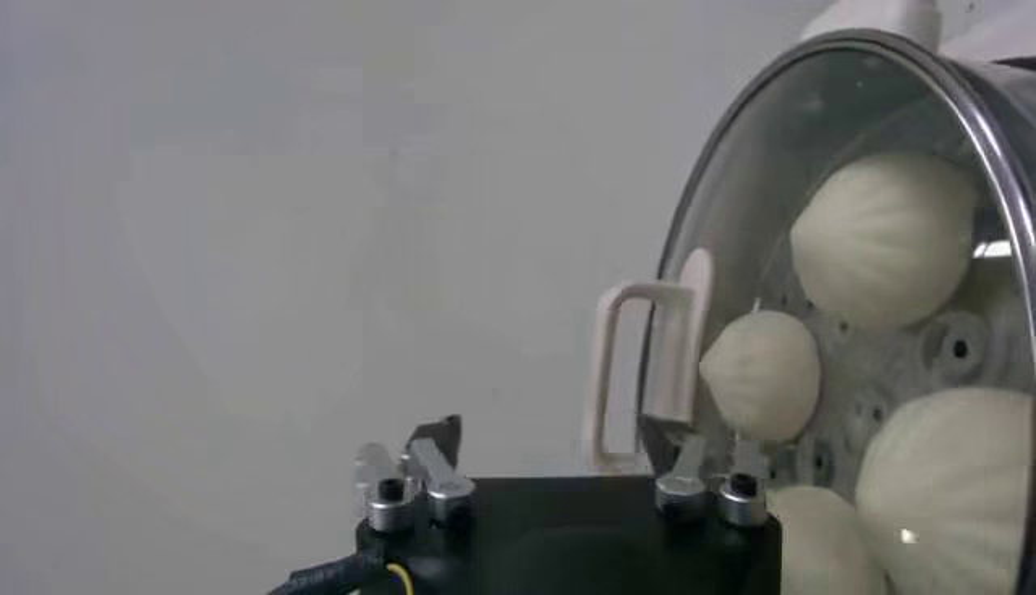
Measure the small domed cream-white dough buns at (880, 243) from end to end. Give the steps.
Actual size ≈ 7.3 cm
Edge pixels: (872, 329), (890, 154)
Apparent size = √((890 − 872)² + (329 − 154)²) = 176 px
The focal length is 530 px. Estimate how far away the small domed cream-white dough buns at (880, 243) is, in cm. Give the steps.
Depth = focal length × actual size / apparent size = 530 × 7.3 / 176 = 22.0 cm
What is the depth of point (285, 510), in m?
0.547
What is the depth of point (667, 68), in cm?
55.0
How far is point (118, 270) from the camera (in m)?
0.527
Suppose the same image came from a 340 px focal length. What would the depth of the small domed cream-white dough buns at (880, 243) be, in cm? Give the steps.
Depth = focal length × actual size / apparent size = 340 × 7.3 / 176 = 14.1 cm
